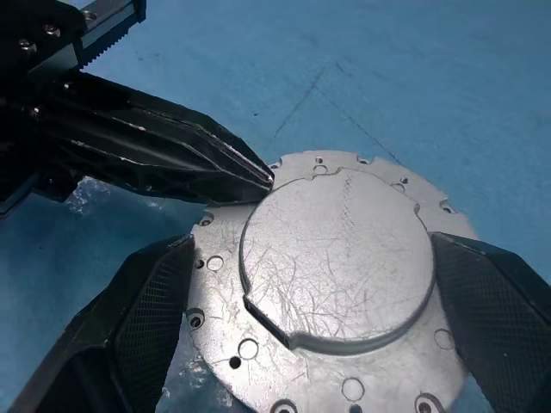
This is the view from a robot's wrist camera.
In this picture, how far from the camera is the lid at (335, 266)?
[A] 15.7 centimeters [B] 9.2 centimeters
B
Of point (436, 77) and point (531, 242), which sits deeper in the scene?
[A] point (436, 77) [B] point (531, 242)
A
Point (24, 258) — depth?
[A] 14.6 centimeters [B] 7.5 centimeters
A
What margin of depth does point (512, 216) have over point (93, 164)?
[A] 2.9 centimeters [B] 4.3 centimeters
B
